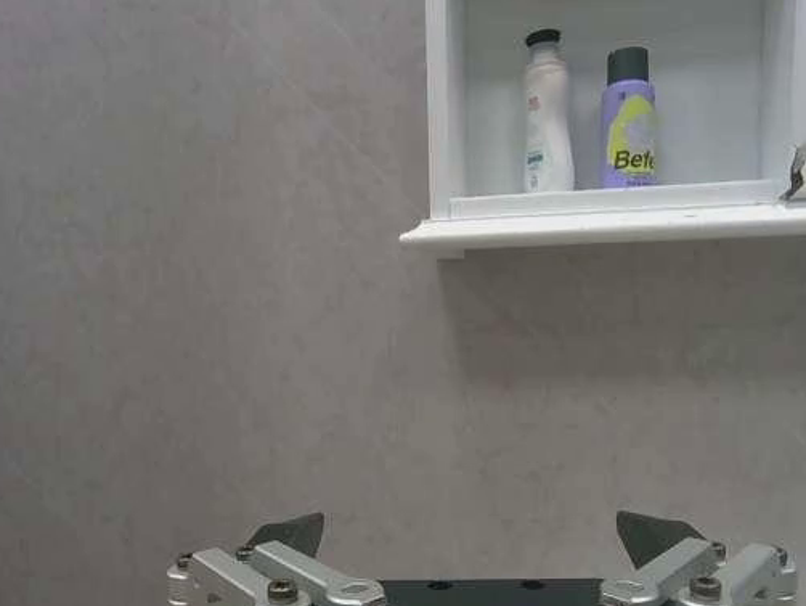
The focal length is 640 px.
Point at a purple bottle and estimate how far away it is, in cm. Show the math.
Position in the image: (626, 114)
Edge pixels: (602, 117), (655, 117)
Apparent size = 655 - 602 = 53 px
Real size: about 4.3 cm
Depth = focal length * real size / apparent size = 640 * 4.3 / 53 = 51.9 cm
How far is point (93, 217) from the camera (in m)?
0.728
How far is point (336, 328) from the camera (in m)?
0.662
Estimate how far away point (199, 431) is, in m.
0.716
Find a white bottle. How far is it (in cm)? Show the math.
Position in the image: (549, 147)
Edge pixels: (527, 110), (567, 110)
Apparent size = 567 - 527 = 40 px
Real size: about 3.5 cm
Depth = focal length * real size / apparent size = 640 * 3.5 / 40 = 56.0 cm
